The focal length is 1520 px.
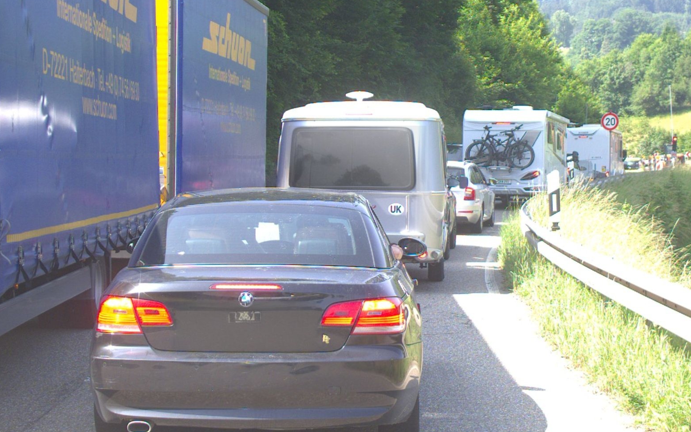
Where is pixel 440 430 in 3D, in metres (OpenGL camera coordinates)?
(0.55, -1.23, -8.80)

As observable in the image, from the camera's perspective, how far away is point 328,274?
771 cm

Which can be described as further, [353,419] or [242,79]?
[242,79]

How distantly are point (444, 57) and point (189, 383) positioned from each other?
61505 millimetres

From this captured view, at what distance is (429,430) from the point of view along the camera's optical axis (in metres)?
8.79

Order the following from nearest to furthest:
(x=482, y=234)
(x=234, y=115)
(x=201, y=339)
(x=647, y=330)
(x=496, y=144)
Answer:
1. (x=201, y=339)
2. (x=647, y=330)
3. (x=234, y=115)
4. (x=482, y=234)
5. (x=496, y=144)

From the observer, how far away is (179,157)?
59.9 ft

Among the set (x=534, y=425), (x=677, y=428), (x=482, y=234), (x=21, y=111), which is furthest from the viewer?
(x=482, y=234)

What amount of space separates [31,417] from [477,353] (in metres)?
4.23

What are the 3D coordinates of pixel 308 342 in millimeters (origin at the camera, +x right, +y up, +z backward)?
(-179, -613, -7437)

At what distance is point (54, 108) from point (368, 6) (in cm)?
4178

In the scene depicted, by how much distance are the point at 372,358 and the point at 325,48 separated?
127 ft

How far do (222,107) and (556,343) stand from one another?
805cm

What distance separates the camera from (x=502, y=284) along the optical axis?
18.5m

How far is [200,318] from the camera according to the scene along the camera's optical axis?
726cm

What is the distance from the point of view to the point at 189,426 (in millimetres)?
7257

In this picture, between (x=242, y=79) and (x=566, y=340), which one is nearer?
(x=566, y=340)

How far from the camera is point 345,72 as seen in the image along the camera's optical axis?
4596 centimetres

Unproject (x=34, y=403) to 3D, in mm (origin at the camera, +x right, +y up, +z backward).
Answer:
(-1977, -1188, -9674)

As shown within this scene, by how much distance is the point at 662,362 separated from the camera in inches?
379

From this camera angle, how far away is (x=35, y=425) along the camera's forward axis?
29.1ft

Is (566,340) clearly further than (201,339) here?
Yes

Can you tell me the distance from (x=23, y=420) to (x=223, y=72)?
11120mm
